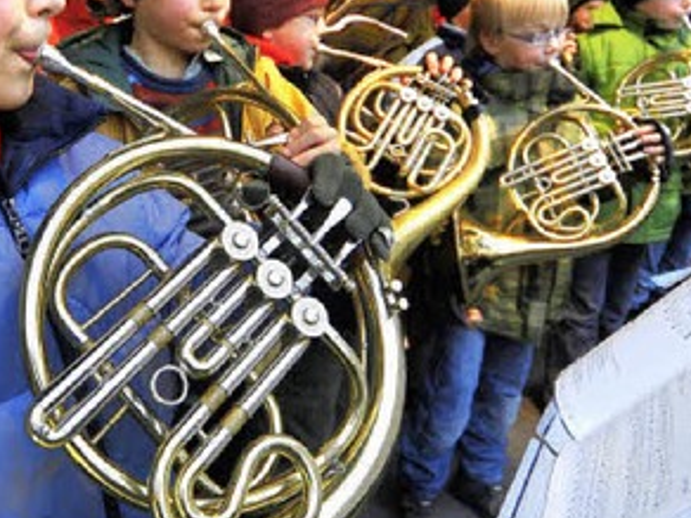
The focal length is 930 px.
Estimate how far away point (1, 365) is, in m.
0.771
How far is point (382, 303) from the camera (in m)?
0.864
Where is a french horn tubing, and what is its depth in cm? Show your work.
Position in the image: (564, 190)
Endpoints: (465, 282), (635, 121)
Size in the image = √((635 − 465)² + (282 − 121)²) = 234 px
Real size ≈ 39.8 cm
Depth = focal length × real size ÷ size in the image = 930 × 39.8 ÷ 234 = 158.2 cm
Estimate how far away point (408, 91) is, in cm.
140.7
